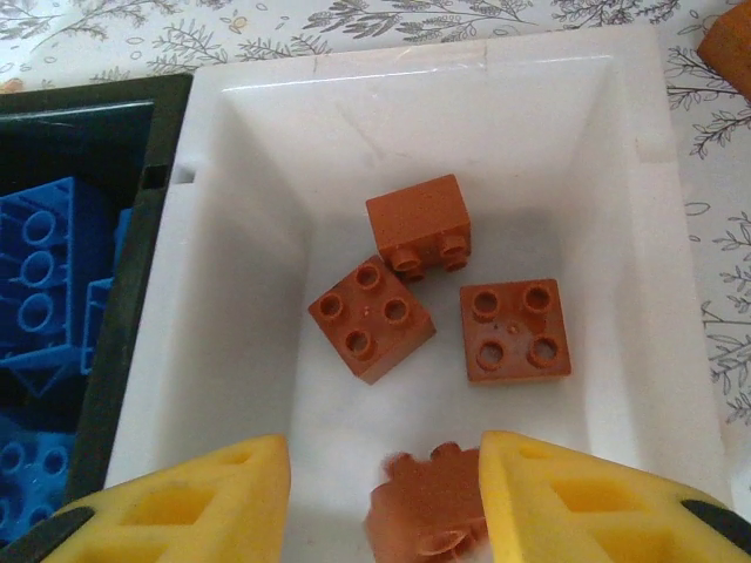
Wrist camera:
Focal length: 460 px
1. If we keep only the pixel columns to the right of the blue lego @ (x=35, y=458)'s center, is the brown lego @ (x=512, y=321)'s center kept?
yes
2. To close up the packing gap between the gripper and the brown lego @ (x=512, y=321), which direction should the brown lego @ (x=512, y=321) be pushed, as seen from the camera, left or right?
left
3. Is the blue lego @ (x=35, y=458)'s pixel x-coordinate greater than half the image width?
no
